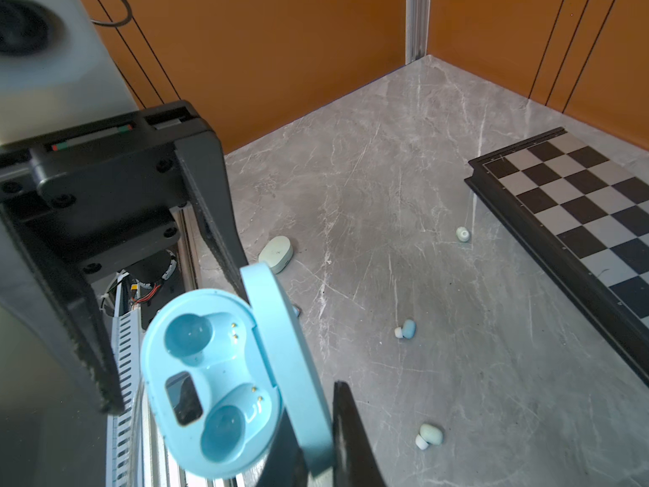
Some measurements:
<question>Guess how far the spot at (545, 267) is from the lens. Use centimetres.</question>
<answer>Relative to the camera, the spot at (545, 267) sits at a depth of 36.8 cm.</answer>
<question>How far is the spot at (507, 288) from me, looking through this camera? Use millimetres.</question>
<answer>The spot at (507, 288) has a depth from the camera of 365 mm.</answer>
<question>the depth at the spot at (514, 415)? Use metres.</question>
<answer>Relative to the camera, the spot at (514, 415) sits at a depth of 0.295 m.</answer>
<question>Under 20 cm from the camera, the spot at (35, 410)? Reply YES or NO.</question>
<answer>NO</answer>
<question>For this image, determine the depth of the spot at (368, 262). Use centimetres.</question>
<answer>The z-distance from the camera to the spot at (368, 262) is 42.8 cm.</answer>
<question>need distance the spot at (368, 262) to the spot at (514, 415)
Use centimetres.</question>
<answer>The straight-line distance between the spot at (368, 262) and the spot at (514, 415) is 22.9 cm.</answer>
